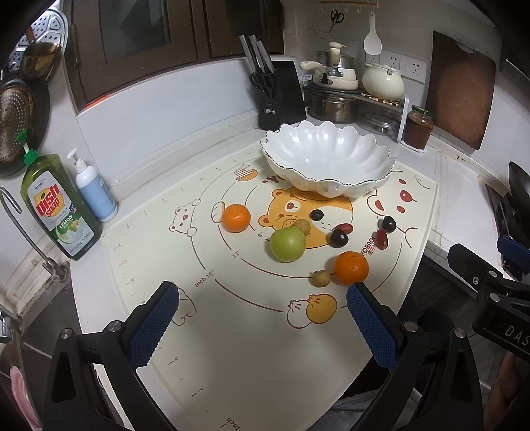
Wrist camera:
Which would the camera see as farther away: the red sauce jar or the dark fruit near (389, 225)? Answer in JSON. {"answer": "red sauce jar"}
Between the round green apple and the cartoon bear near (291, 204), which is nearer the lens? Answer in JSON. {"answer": "round green apple"}
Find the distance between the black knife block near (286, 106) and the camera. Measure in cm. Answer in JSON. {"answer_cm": 54.9}
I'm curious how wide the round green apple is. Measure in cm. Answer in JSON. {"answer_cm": 4.7}
